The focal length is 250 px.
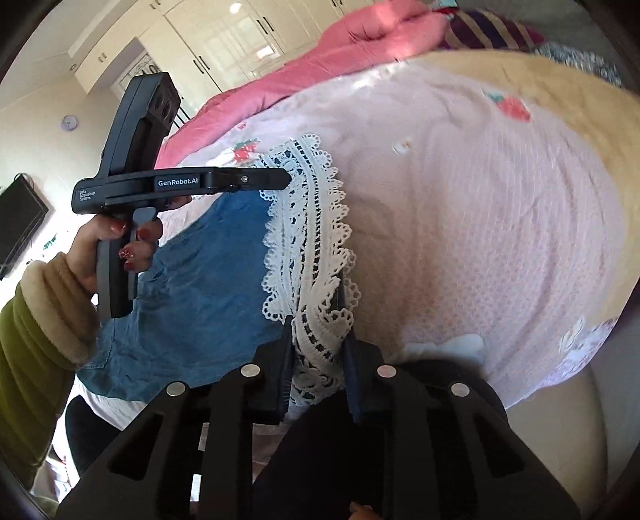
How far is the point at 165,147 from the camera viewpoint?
0.828 metres

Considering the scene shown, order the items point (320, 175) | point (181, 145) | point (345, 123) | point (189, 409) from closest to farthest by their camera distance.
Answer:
point (189, 409), point (320, 175), point (345, 123), point (181, 145)

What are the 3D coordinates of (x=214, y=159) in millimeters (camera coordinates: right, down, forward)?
(-265, -266, 550)

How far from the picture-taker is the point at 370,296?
14.9 centimetres

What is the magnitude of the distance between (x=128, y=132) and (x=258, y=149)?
349 mm

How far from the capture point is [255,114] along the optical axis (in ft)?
2.158

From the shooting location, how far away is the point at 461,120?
0.186 metres

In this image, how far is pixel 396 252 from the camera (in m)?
0.154

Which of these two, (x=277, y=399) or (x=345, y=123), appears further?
(x=345, y=123)

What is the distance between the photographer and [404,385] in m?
0.069

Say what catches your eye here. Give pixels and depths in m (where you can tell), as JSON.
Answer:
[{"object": "denim", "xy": [199, 272], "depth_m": 0.219}, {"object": "lace hem", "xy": [312, 223]}]

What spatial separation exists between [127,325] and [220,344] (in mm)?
206

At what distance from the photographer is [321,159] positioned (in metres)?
0.189

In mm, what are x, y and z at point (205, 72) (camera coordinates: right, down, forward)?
(-1216, -2079, 1851)

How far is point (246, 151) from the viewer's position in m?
0.464

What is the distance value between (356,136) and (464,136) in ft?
0.450

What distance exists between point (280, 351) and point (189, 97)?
3088 mm
